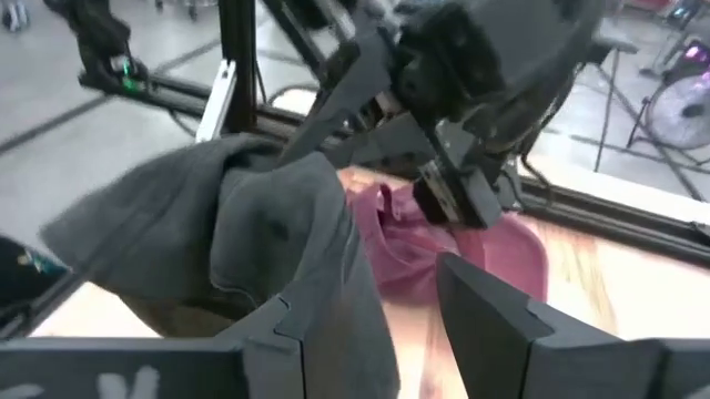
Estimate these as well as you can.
Query: Camera-to-point at pixel x=255, y=239 range? Tell me briefly.
Result: 15 cm.
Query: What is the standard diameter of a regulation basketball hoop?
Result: 18 inches (about 46 cm)
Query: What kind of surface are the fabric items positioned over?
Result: A light, wood-toned tabletop
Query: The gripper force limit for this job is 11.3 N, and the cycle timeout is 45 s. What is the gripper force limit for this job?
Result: The gripper force limit is 11.3 N.
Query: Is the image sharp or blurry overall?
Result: Rather blurry
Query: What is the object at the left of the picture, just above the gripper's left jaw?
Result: It is a piece of dark grey fabric.
